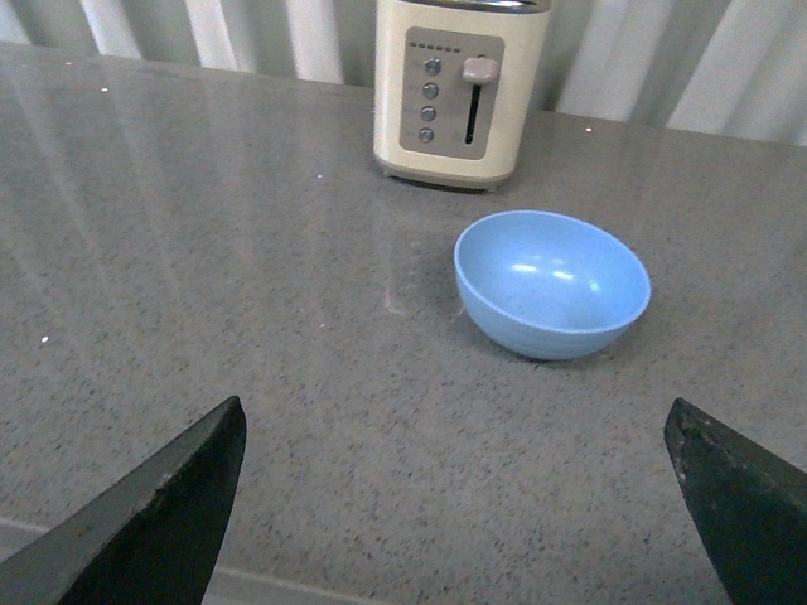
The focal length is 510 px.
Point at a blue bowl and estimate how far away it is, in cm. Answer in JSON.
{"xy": [547, 282], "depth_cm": 40.3}
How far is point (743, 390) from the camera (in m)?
0.34
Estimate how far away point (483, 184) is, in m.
0.51
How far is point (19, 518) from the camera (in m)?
0.25
